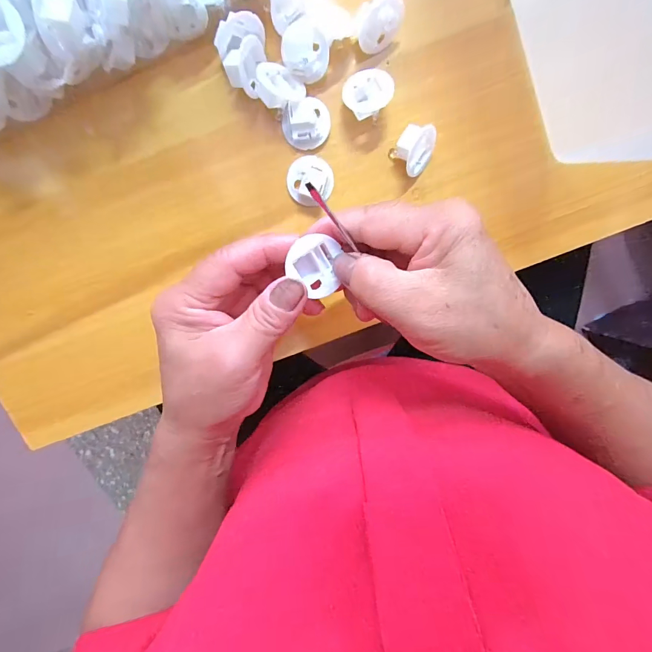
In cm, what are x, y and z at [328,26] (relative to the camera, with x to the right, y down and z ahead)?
(0.1, -19.4, 24.3)

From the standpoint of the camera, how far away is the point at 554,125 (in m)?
0.290

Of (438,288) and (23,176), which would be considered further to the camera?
(23,176)

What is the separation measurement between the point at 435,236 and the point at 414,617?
5.94 inches

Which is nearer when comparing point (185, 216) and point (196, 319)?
point (196, 319)

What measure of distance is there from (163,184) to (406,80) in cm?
19.1

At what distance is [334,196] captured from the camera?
274mm

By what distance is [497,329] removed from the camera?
163 millimetres

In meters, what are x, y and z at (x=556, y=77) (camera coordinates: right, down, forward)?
(0.172, -0.185, 0.279)

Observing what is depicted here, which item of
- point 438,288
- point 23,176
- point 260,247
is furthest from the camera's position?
point 23,176

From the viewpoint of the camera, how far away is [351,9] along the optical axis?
0.244 metres

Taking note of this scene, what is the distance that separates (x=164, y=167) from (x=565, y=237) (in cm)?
30.6

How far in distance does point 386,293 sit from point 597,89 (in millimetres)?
243

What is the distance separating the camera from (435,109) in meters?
0.265

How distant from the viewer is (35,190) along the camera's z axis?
0.281 meters

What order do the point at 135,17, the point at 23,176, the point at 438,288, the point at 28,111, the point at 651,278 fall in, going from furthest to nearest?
the point at 651,278
the point at 23,176
the point at 28,111
the point at 135,17
the point at 438,288

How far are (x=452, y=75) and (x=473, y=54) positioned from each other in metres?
0.019

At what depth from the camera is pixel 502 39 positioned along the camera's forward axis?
0.840ft

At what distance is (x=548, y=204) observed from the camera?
0.914 feet

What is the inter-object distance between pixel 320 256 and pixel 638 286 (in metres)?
0.948

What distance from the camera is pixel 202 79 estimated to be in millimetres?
260

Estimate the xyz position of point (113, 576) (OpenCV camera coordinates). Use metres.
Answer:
(-0.145, 0.170, 0.254)

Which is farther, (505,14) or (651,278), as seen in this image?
(651,278)
